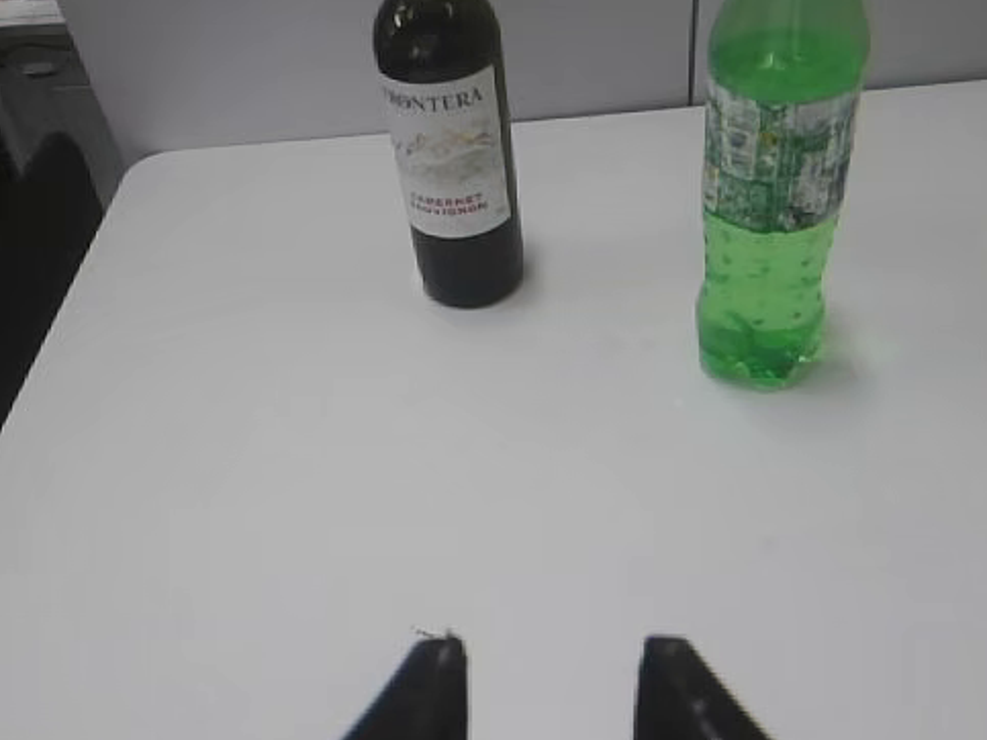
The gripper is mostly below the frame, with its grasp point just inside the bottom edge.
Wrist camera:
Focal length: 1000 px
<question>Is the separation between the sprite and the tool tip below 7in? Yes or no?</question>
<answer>No.</answer>
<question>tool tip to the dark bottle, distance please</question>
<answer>15.8in.</answer>
